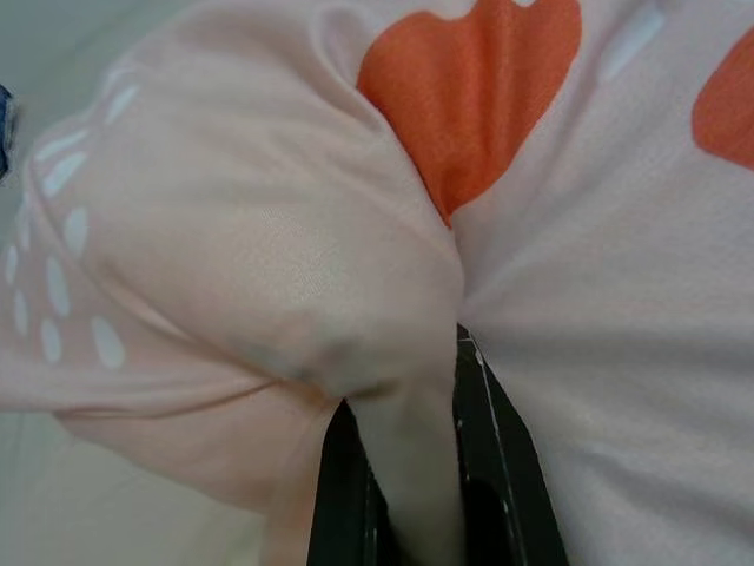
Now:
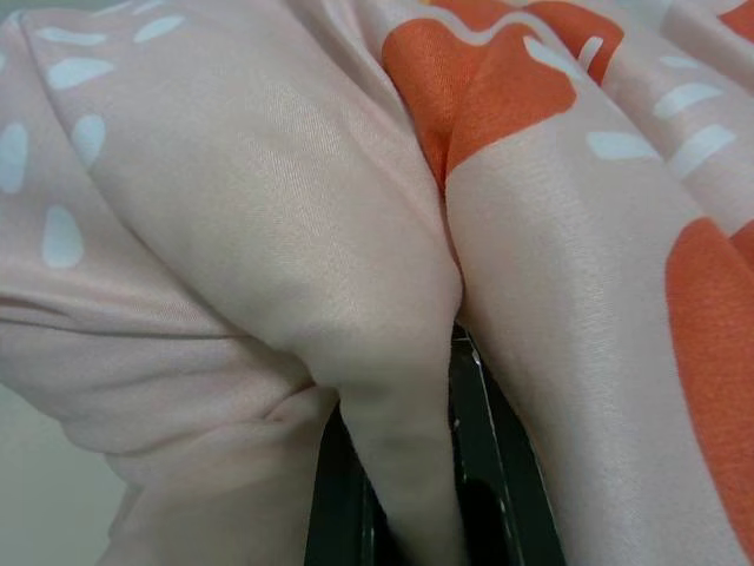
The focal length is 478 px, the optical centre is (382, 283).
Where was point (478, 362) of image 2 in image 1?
on the gripper
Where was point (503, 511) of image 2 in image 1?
on the gripper
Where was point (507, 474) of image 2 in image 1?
on the gripper
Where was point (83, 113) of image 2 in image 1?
moved
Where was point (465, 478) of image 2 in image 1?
on the gripper
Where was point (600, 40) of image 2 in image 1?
out of view
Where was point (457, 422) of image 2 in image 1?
on the gripper
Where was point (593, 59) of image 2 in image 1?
out of view
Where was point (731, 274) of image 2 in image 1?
out of view
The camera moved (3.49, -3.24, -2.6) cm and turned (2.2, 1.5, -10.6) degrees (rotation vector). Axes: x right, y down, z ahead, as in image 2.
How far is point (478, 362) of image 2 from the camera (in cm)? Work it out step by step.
In image 1: it moves with the camera, so can't triangulate
Depth ≈ 7.9 cm
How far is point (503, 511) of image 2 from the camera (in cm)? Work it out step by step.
In image 1: it moves with the camera, so can't triangulate
Depth ≈ 6.2 cm
